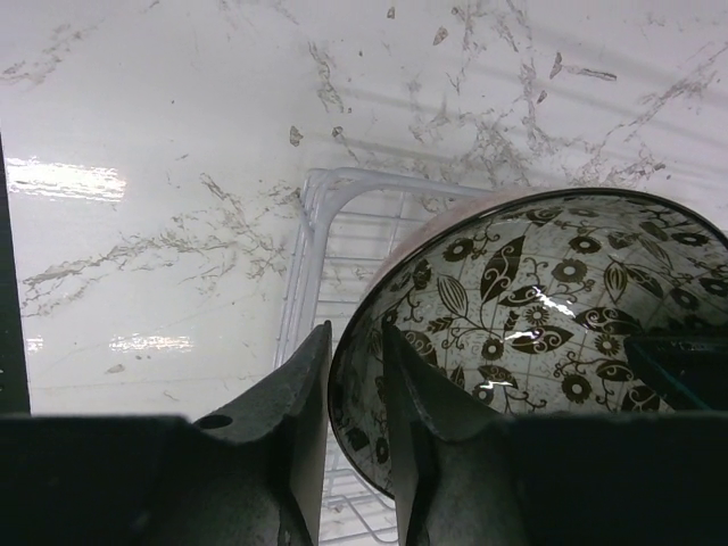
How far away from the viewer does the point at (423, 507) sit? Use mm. 72mm, roughly.
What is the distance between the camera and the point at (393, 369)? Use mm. About 119mm from the camera.
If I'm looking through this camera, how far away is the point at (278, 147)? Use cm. Roughly 25.5cm.
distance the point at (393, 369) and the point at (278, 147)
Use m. It comes to 0.176m.
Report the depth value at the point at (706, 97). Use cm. Somewhere near 35.9cm.
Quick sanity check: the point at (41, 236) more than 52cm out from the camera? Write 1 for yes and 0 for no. 0
